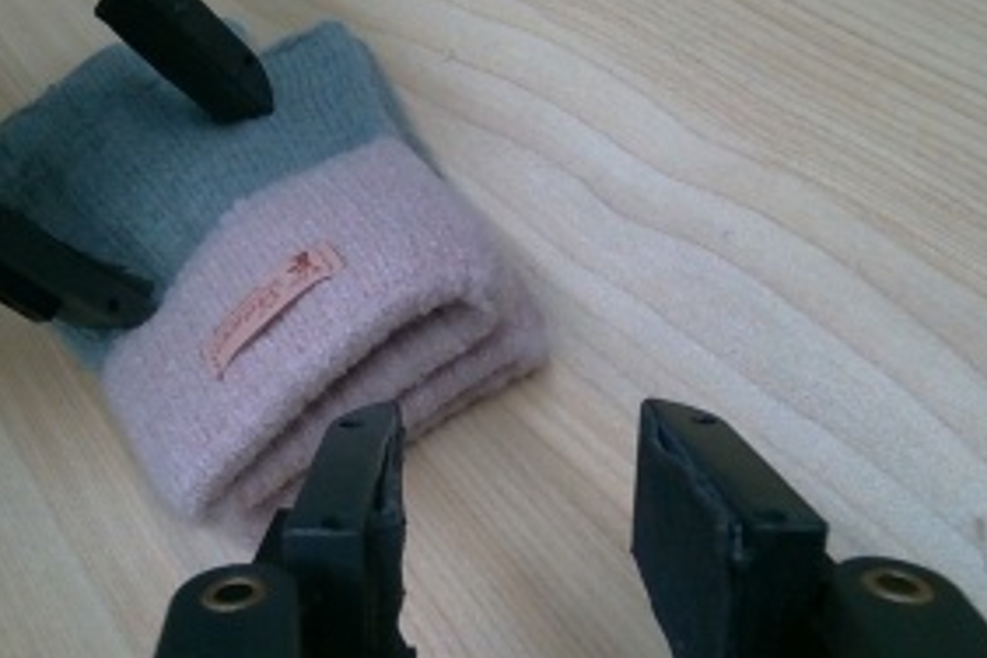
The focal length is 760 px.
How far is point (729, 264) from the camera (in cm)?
16.3
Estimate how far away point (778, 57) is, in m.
0.179
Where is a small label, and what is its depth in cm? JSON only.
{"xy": [316, 260], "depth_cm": 14.8}
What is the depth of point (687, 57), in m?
0.185
